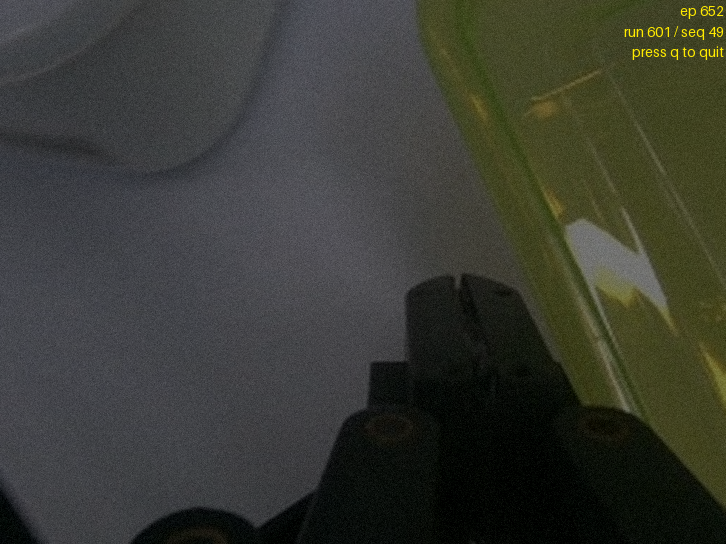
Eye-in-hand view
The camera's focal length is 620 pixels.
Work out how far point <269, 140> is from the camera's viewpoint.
6.4 inches or so.

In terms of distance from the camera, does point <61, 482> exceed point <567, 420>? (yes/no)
yes

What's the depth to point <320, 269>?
Point <320, 269> sits about 6.0 inches away.

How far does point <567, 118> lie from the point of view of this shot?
I'd estimate 5.7 inches.

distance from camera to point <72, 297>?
Roughly 6.4 inches.

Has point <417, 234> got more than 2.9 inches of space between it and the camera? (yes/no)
yes

